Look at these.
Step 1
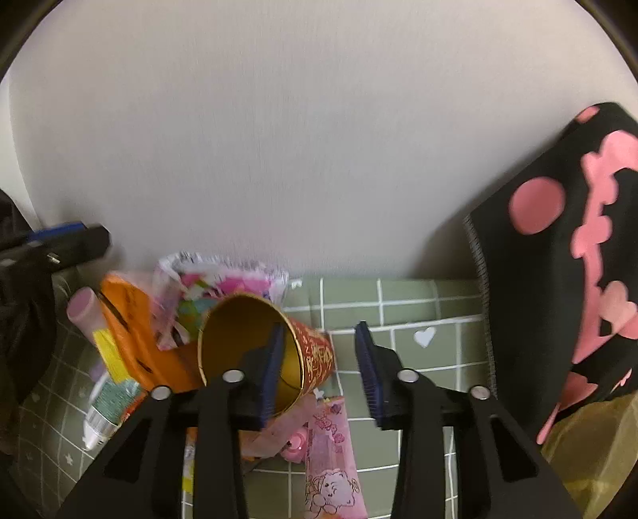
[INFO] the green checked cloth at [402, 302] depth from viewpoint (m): 0.200
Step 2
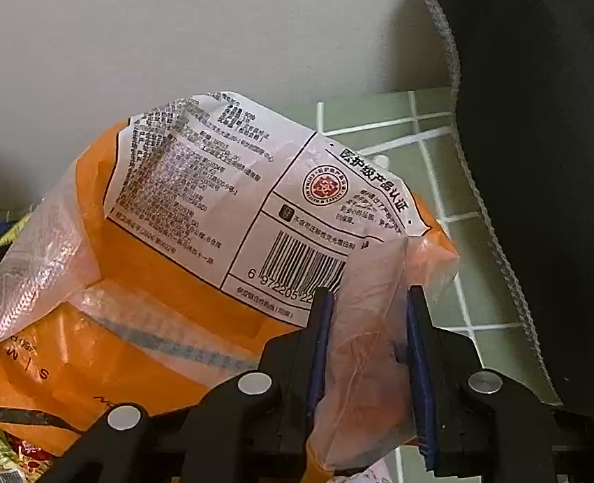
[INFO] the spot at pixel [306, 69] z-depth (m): 0.308
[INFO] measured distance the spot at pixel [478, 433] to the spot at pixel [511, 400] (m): 0.008
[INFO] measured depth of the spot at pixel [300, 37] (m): 0.284
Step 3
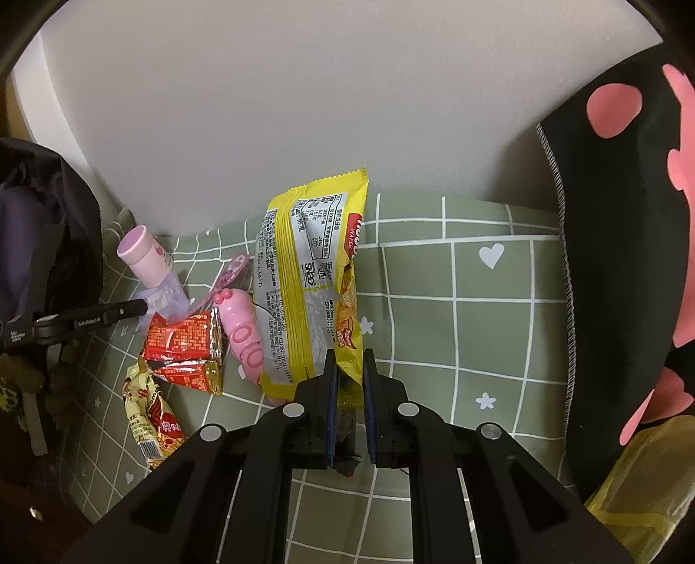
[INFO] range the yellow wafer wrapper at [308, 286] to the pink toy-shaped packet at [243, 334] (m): 0.099
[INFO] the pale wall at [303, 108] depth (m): 0.156
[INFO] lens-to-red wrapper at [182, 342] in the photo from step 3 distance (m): 0.185
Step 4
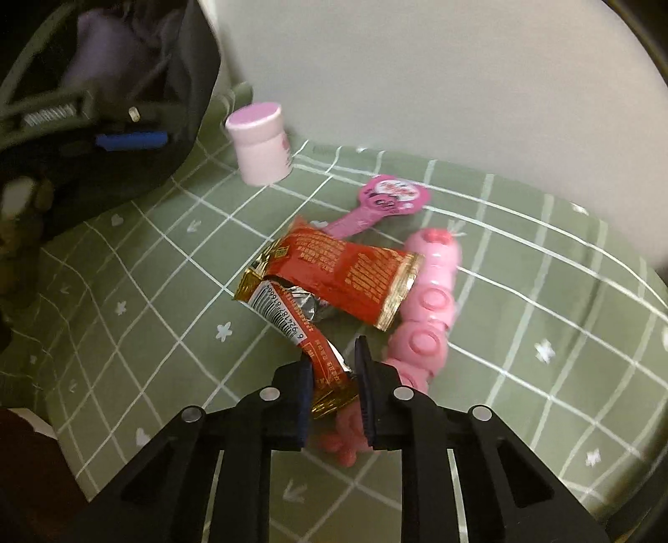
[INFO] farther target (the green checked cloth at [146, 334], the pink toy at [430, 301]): green checked cloth
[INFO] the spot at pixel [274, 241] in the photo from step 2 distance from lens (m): 0.128
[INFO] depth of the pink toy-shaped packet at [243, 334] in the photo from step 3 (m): 0.187
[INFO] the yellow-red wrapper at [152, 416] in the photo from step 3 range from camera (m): 0.162
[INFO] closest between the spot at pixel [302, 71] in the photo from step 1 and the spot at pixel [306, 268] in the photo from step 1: spot at pixel [302, 71] in the photo from step 1
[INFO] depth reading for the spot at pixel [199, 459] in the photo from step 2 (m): 0.059
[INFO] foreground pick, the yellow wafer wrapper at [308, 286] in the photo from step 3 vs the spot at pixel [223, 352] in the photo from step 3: yellow wafer wrapper at [308, 286] in the photo from step 3
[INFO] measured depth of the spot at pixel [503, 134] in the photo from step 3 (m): 0.134
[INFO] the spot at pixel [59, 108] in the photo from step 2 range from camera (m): 0.324
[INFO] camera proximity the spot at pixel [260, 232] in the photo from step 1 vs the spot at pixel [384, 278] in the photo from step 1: spot at pixel [260, 232] in the photo from step 1
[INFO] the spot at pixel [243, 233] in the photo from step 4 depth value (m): 0.187
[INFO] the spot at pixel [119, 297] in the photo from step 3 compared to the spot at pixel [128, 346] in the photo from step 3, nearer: spot at pixel [128, 346] in the photo from step 3
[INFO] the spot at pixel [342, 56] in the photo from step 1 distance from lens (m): 0.091
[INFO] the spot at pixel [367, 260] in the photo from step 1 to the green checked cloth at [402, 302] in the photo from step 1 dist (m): 0.049
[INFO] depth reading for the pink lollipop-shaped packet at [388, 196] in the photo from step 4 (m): 0.175
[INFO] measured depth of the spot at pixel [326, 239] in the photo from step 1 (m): 0.177
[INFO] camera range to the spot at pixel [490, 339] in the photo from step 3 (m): 0.136
